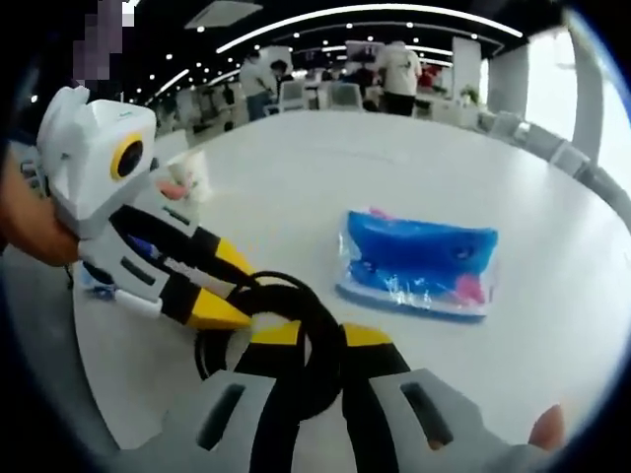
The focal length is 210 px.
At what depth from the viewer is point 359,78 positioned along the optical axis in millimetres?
1974

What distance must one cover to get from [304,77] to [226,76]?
8.405 feet

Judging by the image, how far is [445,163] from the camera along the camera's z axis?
35.1 cm

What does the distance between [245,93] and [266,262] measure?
12.359 ft

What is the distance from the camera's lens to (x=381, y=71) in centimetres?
188.7

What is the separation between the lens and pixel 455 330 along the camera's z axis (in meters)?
0.12

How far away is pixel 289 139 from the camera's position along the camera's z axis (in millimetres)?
525

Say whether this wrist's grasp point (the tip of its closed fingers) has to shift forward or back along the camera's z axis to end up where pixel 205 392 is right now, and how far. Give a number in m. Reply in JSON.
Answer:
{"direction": "back", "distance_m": 0.083}

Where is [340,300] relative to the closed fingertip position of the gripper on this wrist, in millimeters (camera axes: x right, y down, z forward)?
(5, -3, 28)

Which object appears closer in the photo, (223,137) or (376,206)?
(376,206)

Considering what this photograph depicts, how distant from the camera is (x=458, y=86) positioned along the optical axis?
3224 millimetres

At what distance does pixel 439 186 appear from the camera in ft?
0.92

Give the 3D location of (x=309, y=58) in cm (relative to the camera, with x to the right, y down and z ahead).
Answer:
(-16.6, -274.9, 246.3)

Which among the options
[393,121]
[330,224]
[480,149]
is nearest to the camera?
[330,224]

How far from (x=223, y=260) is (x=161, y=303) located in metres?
0.06

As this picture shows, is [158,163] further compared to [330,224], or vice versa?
[158,163]

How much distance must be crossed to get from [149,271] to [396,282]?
17.5cm

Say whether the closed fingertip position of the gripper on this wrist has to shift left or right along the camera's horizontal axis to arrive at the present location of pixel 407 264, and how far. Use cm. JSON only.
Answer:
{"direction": "right", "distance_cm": 6.1}

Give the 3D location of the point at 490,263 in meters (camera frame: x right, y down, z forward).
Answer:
(0.171, 0.031, 0.157)

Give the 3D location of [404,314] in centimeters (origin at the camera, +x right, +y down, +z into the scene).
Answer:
(6.4, 6.2, 13.9)

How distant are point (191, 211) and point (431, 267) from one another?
0.33m

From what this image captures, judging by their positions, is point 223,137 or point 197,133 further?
point 197,133

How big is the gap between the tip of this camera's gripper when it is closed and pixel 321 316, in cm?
1.5

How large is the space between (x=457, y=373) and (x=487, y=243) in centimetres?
10.1

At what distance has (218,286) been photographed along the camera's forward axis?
16.8 centimetres

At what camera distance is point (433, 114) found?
7.080 feet

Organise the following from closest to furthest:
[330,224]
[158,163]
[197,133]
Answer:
[330,224], [158,163], [197,133]
